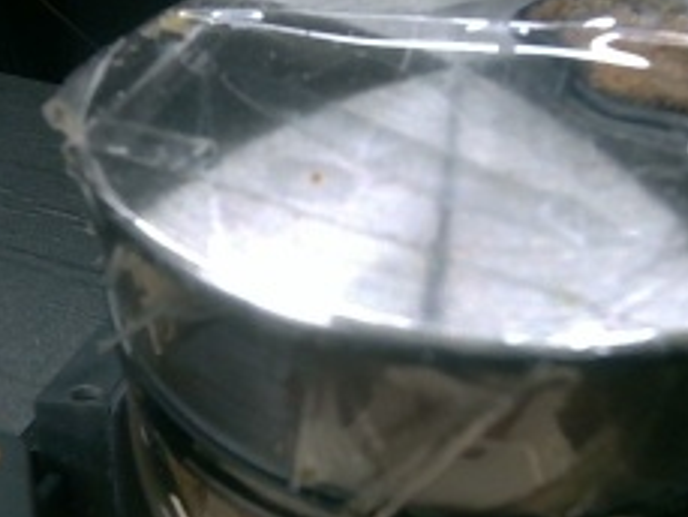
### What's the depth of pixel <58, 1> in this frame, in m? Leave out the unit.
1.650

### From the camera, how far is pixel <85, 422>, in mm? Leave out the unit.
71

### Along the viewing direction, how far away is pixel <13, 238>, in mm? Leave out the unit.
255

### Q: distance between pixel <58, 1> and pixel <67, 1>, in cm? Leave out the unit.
2.7

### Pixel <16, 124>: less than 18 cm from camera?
nope

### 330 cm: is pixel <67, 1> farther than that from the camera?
nope

